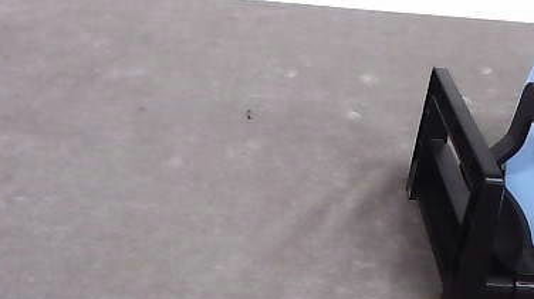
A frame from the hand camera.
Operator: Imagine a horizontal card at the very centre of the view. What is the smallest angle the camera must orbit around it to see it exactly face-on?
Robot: 62°
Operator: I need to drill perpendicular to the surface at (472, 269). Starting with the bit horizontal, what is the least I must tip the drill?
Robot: 1°
